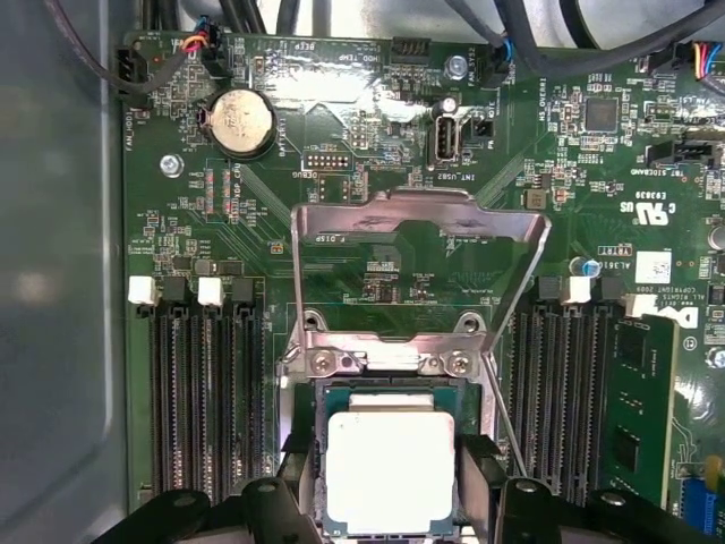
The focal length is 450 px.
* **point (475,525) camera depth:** 123 mm.
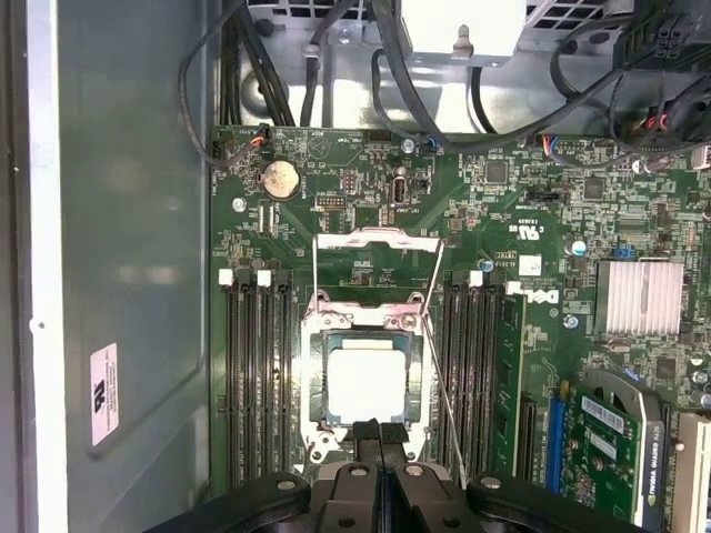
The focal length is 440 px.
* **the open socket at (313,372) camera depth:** 258 mm.
